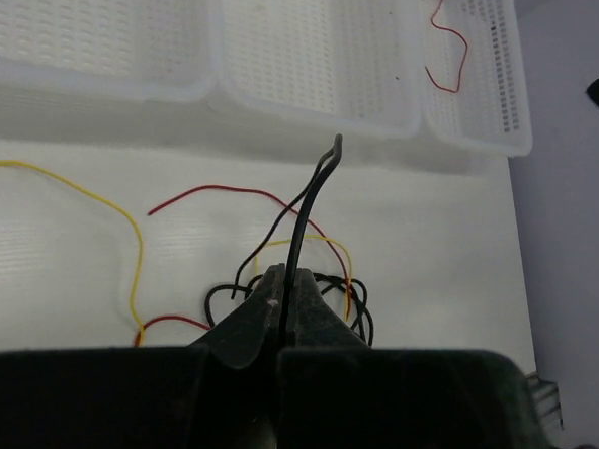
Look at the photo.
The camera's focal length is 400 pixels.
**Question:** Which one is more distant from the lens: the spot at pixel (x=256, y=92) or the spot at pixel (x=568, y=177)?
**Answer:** spot at pixel (x=568, y=177)

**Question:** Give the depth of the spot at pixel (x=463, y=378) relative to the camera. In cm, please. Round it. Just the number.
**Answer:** 3

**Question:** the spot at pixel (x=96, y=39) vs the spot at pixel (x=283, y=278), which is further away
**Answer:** spot at pixel (x=96, y=39)

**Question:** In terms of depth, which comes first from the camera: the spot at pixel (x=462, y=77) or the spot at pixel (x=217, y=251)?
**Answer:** spot at pixel (x=217, y=251)

